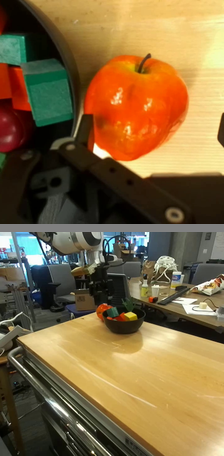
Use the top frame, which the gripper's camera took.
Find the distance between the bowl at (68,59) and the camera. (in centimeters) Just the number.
18.8
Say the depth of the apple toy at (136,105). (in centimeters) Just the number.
16.6
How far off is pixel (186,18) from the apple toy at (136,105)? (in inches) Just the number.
4.4
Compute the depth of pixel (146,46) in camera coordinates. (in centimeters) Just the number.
23.2
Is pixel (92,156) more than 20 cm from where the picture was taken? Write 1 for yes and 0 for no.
0
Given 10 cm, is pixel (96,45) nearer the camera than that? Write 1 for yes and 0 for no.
0
